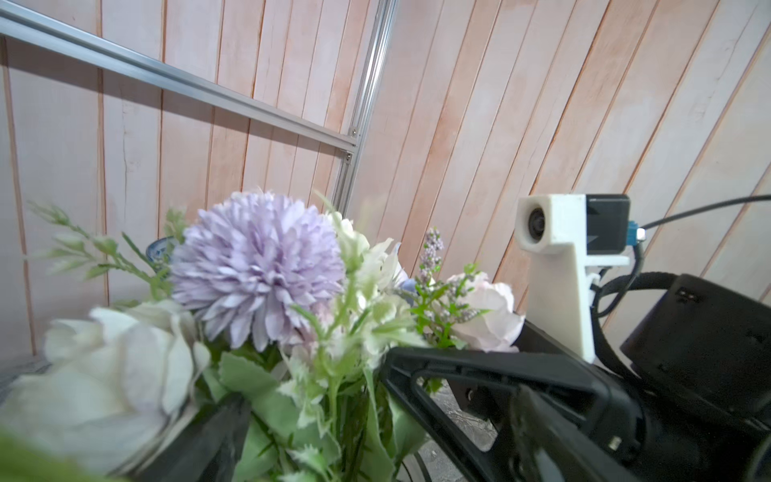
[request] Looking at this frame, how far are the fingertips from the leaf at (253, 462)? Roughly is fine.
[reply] 5 centimetres away.
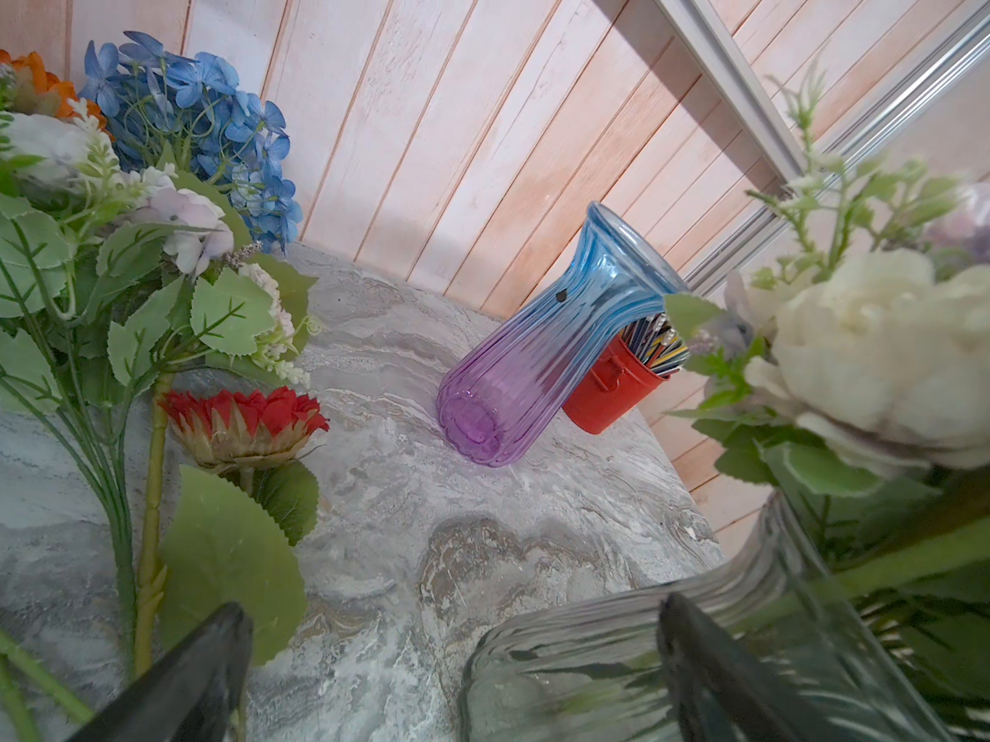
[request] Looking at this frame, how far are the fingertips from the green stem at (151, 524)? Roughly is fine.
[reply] 18 centimetres away.
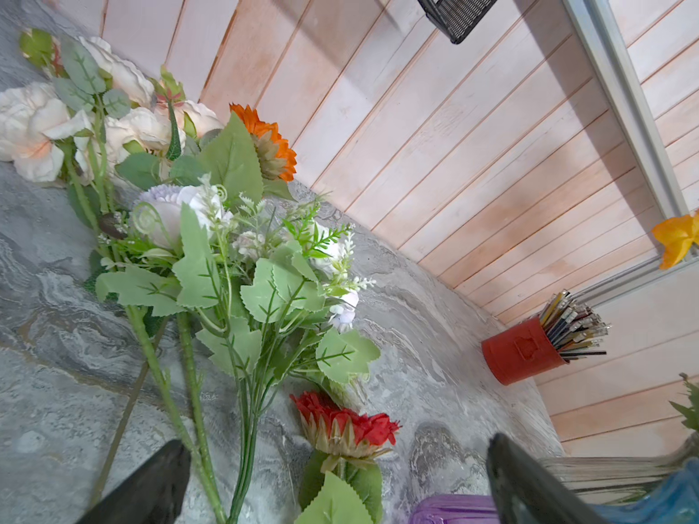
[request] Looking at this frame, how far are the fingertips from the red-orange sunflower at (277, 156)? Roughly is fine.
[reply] 32 centimetres away.
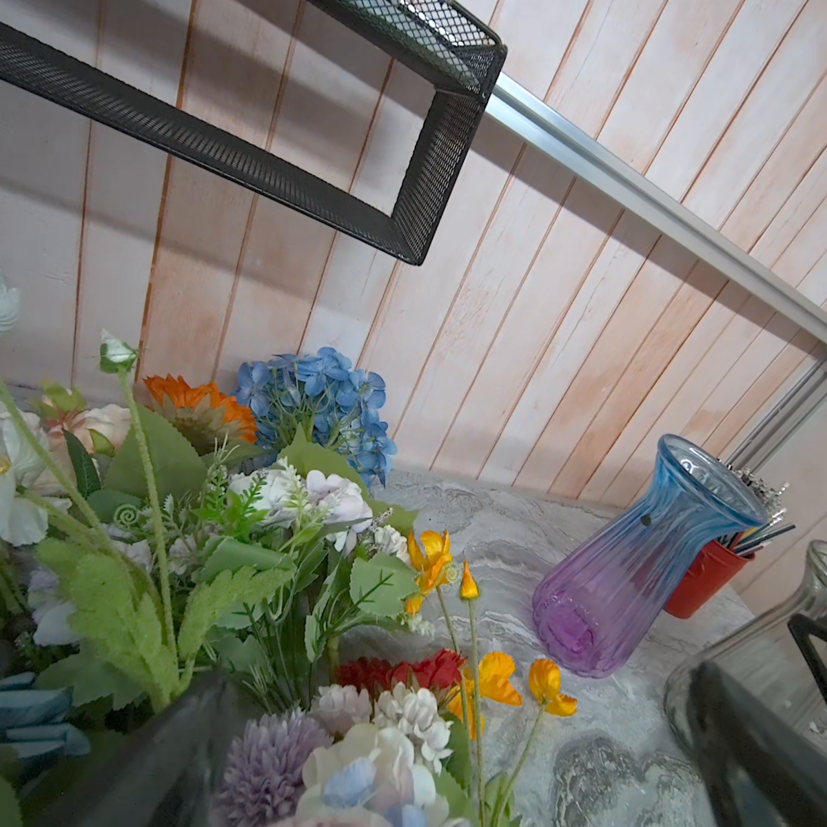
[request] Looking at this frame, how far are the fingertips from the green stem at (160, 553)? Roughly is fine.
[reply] 22 centimetres away.
